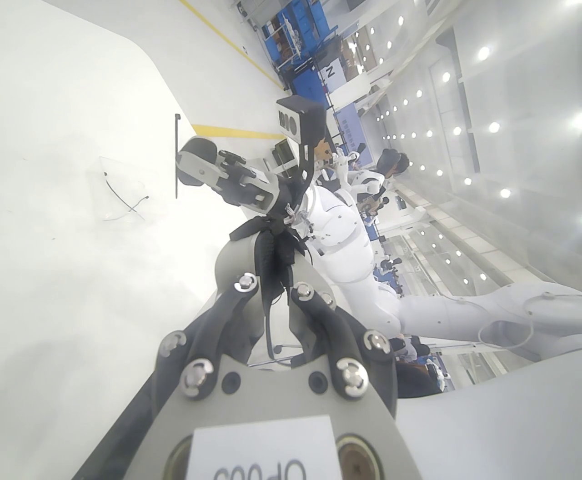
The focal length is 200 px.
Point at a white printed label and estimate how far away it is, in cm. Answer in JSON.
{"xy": [296, 449], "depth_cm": 4.8}
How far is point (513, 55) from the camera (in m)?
3.389
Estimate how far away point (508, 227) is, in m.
4.341
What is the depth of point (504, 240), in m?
4.526
